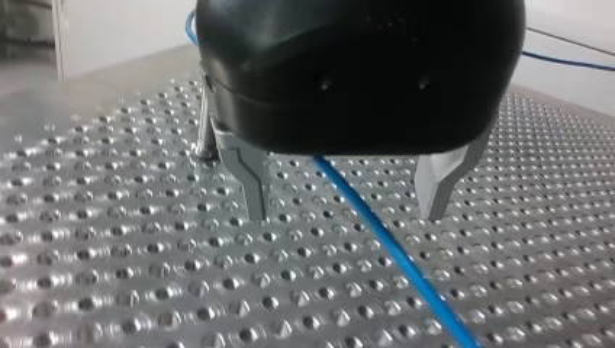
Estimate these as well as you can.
depth reading for the table located at (109,239) (mm) = 202
the upright post located at (205,134) camera distance (mm) = 271
depth to the spot at pixel (124,161) (mm) = 255
the spot at pixel (2,57) depth from viewpoint (mm) = 1773
farther from viewpoint the spot at pixel (589,253) vs the spot at pixel (209,213) = spot at pixel (589,253)
the spot at pixel (530,237) ↔ the spot at pixel (589,93) distance (mm) = 882
measured depth of the spot at pixel (530,237) (mm) = 293
